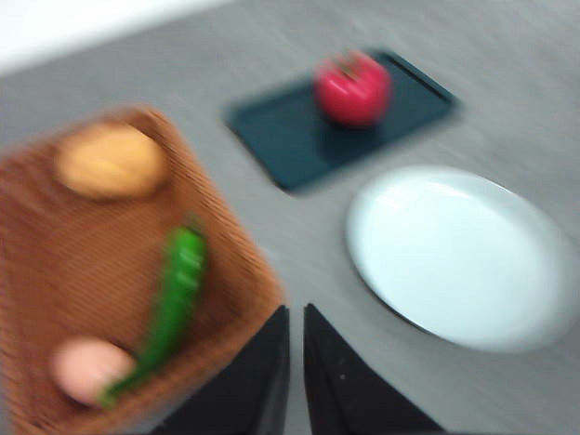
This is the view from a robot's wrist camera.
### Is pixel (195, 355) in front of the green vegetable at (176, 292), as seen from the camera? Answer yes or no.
Yes.

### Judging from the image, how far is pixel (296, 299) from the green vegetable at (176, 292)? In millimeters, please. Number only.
104

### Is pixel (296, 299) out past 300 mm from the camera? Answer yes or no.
Yes.

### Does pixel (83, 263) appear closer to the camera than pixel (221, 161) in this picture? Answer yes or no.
Yes.

